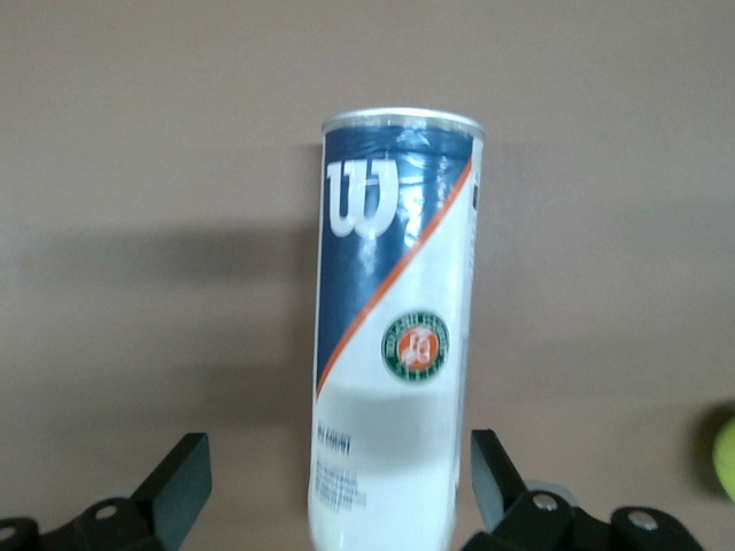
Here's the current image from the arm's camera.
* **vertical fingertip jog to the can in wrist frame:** 4 cm up.
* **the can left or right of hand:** Right.
